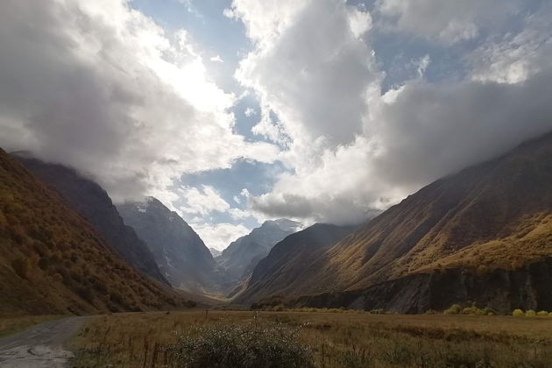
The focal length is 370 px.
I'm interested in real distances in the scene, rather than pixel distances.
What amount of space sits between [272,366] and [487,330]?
2711cm

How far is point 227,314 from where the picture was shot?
49719 mm

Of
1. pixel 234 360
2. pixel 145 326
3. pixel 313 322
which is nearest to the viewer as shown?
pixel 234 360

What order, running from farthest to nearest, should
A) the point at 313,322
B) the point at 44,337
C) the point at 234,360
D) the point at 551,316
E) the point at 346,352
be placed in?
the point at 551,316
the point at 313,322
the point at 44,337
the point at 346,352
the point at 234,360

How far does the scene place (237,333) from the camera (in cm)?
1230

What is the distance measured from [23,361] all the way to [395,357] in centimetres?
1459

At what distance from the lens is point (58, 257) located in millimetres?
57531

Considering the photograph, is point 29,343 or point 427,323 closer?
point 29,343

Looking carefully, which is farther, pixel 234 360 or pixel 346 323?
pixel 346 323

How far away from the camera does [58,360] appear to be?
44.2 feet

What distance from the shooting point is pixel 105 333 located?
22156 millimetres

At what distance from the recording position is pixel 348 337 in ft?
79.2

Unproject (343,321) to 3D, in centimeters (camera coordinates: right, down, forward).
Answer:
(701, 1416, 3859)

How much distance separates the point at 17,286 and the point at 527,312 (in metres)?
72.2

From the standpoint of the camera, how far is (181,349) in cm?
1241

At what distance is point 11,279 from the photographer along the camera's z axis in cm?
3675

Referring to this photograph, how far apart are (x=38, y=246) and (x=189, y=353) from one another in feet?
174

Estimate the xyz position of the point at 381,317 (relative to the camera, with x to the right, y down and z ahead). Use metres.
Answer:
(13.76, 17.41, 48.72)

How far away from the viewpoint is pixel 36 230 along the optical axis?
2345 inches

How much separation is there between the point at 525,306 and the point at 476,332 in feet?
196

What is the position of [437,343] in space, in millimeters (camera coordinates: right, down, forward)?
(9675, 9518, 22375)

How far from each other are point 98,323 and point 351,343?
19989 mm

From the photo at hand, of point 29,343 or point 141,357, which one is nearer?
point 141,357
